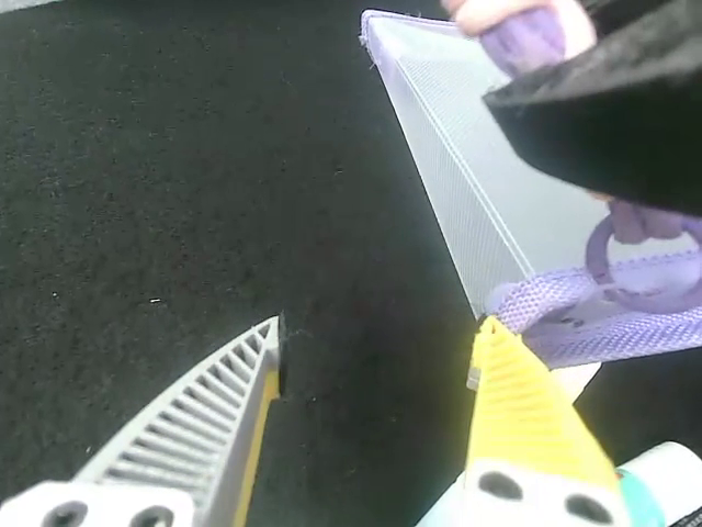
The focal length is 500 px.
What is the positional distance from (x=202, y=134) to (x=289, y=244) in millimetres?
92

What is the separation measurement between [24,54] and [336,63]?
0.200 meters

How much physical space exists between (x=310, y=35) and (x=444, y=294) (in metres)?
0.204

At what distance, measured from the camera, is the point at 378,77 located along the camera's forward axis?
300 millimetres

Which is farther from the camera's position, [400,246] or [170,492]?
[400,246]

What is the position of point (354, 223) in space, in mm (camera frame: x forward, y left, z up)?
(240, -8, 16)

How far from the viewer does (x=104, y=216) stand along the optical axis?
0.247 m

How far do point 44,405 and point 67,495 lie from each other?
150mm

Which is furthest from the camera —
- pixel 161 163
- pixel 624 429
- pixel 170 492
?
pixel 161 163

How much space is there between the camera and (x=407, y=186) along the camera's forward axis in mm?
252

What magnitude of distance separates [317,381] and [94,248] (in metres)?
0.126

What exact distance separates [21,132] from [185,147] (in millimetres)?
97

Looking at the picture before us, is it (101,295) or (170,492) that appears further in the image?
(101,295)

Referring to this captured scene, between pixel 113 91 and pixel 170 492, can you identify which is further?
pixel 113 91

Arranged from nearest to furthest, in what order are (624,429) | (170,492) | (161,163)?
(170,492) < (624,429) < (161,163)

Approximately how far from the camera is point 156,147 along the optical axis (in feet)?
0.895

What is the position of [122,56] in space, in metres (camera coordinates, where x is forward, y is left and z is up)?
(0.318, 0.137, 0.127)

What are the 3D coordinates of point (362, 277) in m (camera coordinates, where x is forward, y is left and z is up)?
(0.223, -0.011, -0.009)

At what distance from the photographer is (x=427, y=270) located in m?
0.224

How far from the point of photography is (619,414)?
0.611 ft

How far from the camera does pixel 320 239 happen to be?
23.5 cm

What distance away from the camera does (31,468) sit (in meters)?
0.182

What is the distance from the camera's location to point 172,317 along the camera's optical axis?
21.5 centimetres
